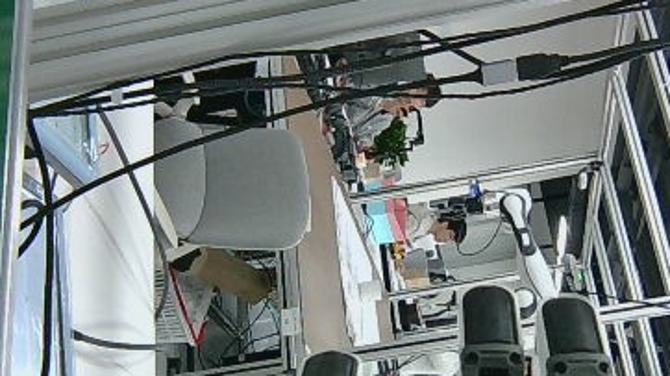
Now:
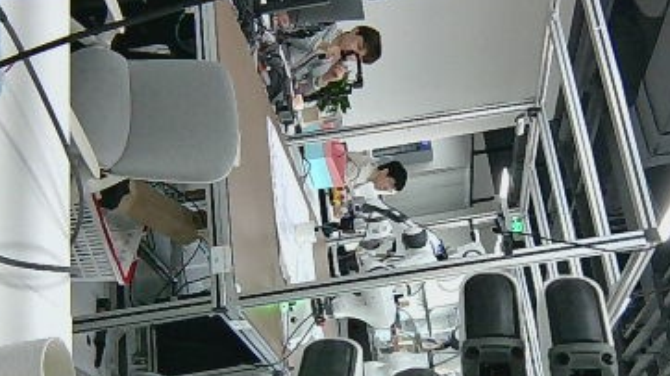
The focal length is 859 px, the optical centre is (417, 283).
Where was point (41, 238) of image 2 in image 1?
[129, 315]
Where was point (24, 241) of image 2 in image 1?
[114, 320]
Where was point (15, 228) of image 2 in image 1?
[105, 308]
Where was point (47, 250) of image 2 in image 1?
[133, 328]
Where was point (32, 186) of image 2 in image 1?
[121, 267]
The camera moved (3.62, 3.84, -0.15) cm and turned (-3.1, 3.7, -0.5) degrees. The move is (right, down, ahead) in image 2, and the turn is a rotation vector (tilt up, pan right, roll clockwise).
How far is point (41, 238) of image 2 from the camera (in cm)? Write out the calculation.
Same point in image 1: (129, 315)
Lens distortion: small
Without the rotation = (129, 315) rotated by (3.1, -3.7, 0.5) degrees = (66, 266)
Shift in y = 266 - 238 = 28 px
Pixels from centre = 266 - 283 = -17 px
Depth = (focal length * move down - pixels from centre * move ahead) / shift = (859 * 3.84 - (-17) * (-0.15)) / 28 = (3298.56 - 2.55) / 28 = 3296.01 / 28 = 117.7 cm
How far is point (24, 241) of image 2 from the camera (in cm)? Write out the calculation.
Same point in image 1: (114, 320)
Lens distortion: small
Without the rotation = (114, 320) rotated by (3.1, -3.7, 0.5) degrees = (50, 271)
Shift in y = 271 - 241 = 30 px
Pixels from centre = 271 - 283 = -12 px
Depth = (focal length * move down - pixels from centre * move ahead) / shift = (859 * 3.84 - (-12) * (-0.15)) / 30 = (3298.56 - 1.8) / 30 = 3296.76 / 30 = 109.9 cm
